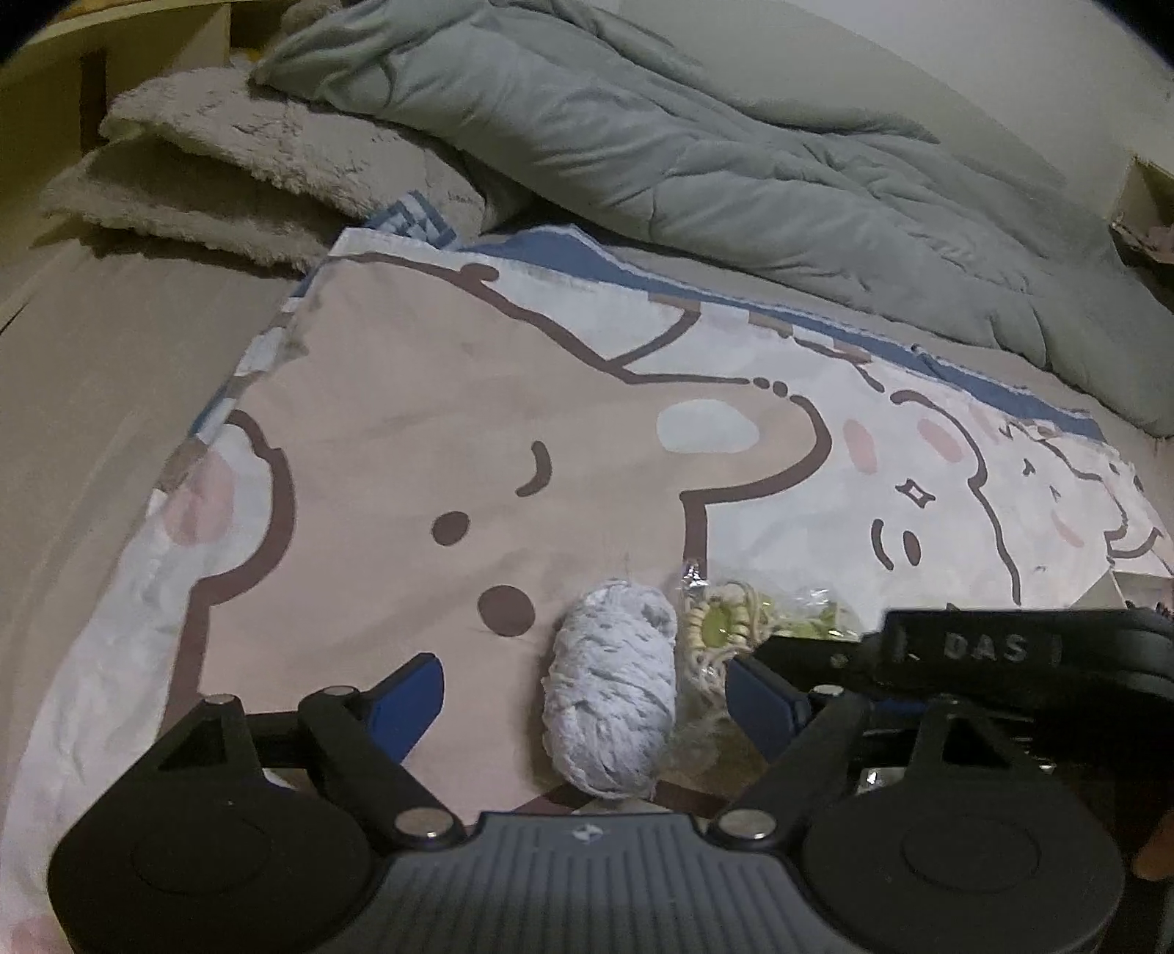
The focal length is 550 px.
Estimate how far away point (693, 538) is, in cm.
27.3
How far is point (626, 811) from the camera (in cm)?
18.0
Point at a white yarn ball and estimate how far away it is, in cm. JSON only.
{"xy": [609, 713], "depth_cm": 17.4}
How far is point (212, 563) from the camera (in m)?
0.188
